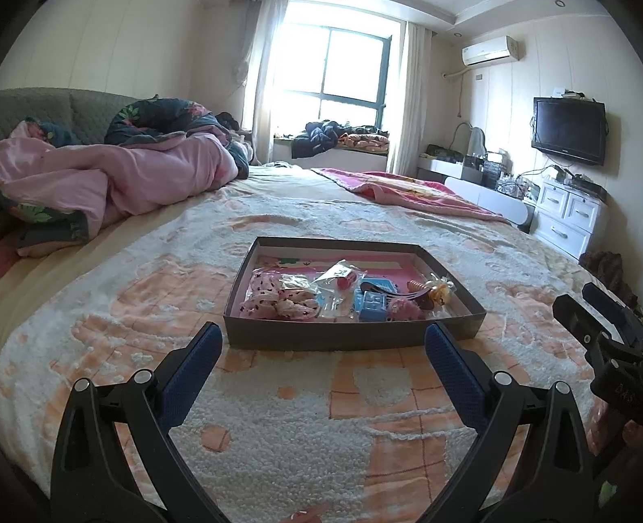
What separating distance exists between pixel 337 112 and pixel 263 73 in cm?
129.5

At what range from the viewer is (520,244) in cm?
70.5

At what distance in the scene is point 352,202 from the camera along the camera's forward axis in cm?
82.6

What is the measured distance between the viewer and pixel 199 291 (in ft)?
1.03

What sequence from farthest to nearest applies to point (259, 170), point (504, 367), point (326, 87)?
point (326, 87)
point (259, 170)
point (504, 367)

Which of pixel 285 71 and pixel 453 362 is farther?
pixel 285 71

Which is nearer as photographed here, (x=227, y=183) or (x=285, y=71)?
(x=227, y=183)

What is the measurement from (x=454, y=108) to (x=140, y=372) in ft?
11.93

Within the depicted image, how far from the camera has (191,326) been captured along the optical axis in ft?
0.81

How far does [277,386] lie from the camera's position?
0.639 feet

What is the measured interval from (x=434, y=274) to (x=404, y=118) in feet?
9.27

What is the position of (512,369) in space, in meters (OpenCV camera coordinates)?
(0.216, 0.124, 0.203)

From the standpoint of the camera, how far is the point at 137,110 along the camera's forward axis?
0.75 m

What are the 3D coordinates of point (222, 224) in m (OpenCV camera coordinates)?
(-0.235, -0.087, 0.558)

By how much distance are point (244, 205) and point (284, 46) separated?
324.0cm

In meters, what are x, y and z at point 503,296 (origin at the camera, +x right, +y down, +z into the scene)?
(0.337, 0.066, 0.372)

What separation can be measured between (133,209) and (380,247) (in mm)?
646

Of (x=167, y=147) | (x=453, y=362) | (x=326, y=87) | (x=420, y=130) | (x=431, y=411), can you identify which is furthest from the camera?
(x=326, y=87)

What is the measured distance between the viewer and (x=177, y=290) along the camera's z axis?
1.010 feet

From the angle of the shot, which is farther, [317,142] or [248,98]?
[317,142]

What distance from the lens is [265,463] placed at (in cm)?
12.7

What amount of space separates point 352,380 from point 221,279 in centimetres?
24.2

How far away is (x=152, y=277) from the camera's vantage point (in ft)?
1.07
